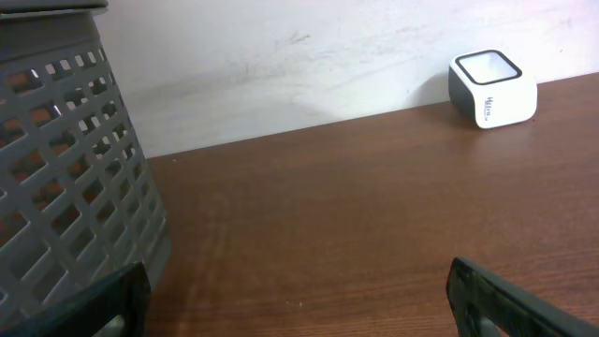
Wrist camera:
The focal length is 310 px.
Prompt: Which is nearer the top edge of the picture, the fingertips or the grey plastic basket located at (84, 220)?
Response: The grey plastic basket located at (84, 220).

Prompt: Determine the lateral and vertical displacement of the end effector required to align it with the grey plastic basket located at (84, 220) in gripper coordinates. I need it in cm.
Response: Left: 16.9 centimeters, down: 6.7 centimeters.

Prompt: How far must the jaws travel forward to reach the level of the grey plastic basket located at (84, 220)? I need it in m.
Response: Approx. 0.123 meters.

